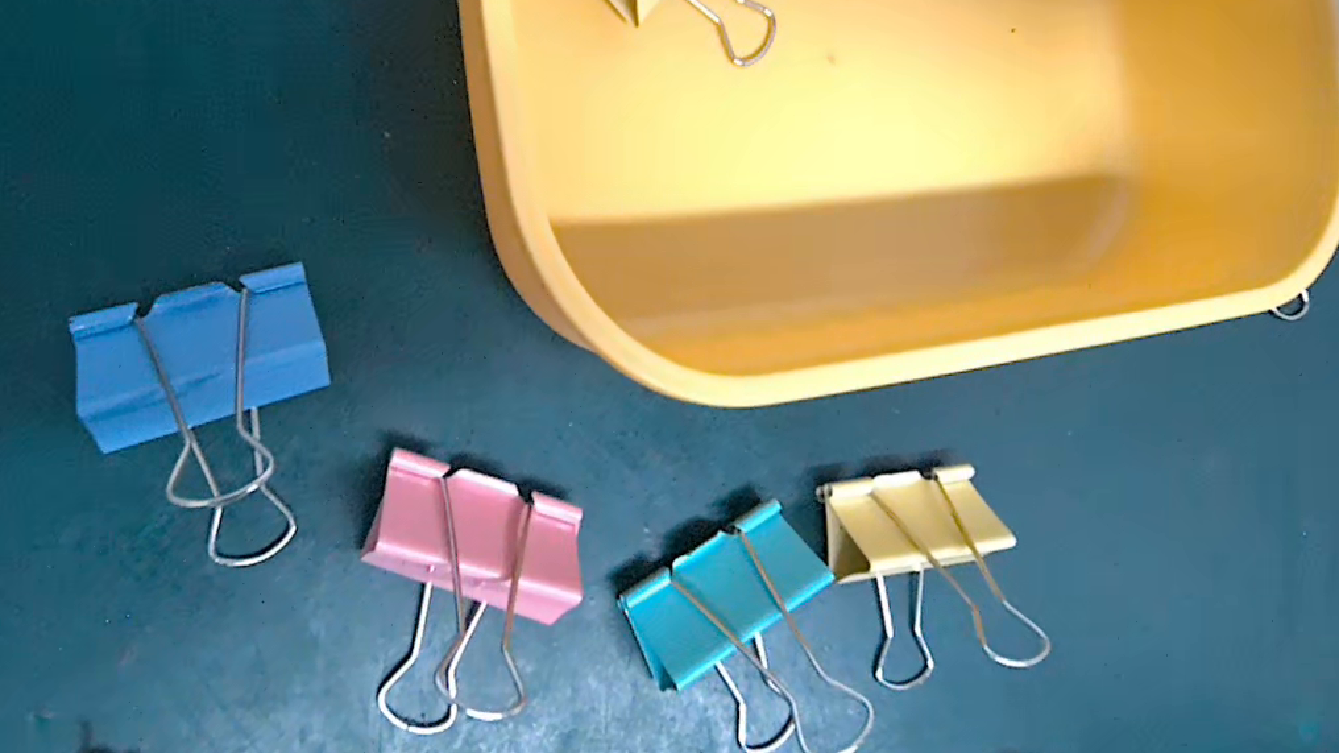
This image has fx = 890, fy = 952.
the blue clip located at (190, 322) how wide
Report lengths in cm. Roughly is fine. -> 3
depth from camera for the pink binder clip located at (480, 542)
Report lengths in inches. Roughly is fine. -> 8
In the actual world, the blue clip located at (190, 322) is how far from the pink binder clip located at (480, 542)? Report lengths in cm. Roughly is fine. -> 8
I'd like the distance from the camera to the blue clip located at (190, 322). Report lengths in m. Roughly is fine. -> 0.20
